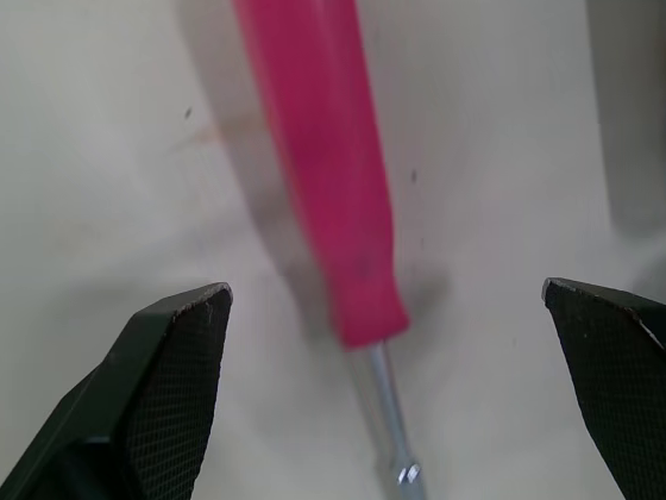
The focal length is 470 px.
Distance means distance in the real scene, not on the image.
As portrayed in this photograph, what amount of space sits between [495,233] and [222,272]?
0.066 m

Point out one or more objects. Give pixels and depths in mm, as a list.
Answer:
- screwdriver [318,186]: 89 mm

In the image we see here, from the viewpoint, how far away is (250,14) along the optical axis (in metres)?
0.081

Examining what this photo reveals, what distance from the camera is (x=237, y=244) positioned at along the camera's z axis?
102 millimetres

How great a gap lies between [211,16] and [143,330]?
5.7cm

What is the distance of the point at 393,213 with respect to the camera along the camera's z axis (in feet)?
0.349

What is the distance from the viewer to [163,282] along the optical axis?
4.01 inches

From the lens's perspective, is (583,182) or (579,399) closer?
(579,399)

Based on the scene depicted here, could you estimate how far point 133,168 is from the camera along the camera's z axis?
9.3 cm

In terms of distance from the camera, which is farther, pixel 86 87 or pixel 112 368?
pixel 86 87

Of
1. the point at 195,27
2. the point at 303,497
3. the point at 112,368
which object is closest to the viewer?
the point at 112,368

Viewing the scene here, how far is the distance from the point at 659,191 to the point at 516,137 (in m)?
0.043

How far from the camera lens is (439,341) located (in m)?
0.120

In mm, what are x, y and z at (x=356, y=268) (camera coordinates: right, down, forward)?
(5, 4, 98)

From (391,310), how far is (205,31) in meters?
0.068

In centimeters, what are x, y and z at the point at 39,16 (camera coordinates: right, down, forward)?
(-5.0, -4.0, 8.1)

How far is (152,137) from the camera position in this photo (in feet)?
0.301

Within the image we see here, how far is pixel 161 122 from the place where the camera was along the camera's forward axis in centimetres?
9.1
